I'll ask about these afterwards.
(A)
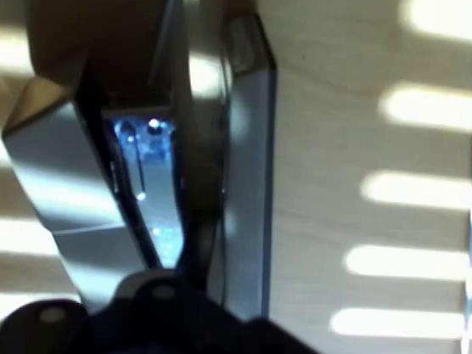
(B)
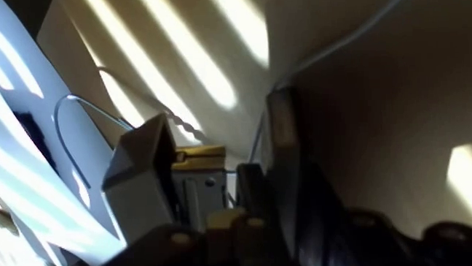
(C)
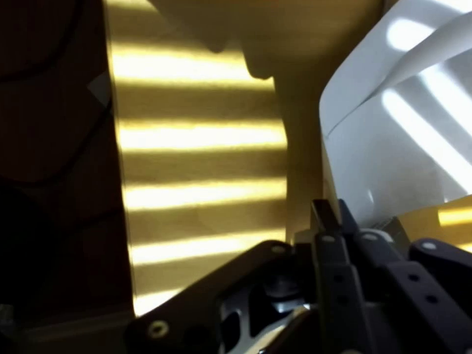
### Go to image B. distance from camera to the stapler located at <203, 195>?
177 millimeters

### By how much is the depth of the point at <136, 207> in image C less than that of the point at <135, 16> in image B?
36 millimeters

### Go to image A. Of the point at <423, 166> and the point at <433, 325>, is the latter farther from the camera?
yes

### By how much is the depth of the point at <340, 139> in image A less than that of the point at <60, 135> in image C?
676 millimeters

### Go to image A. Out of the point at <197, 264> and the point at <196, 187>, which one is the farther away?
the point at <196, 187>

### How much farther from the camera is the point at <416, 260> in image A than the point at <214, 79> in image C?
57 millimeters

